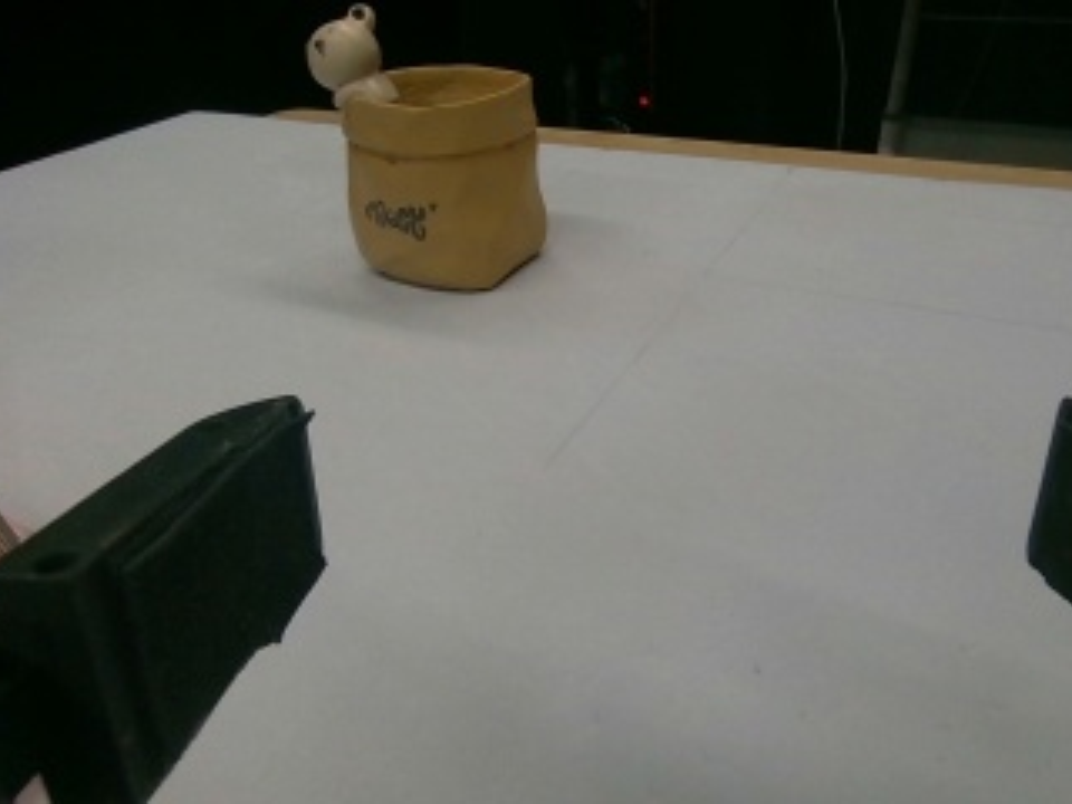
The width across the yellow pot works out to 8 cm.
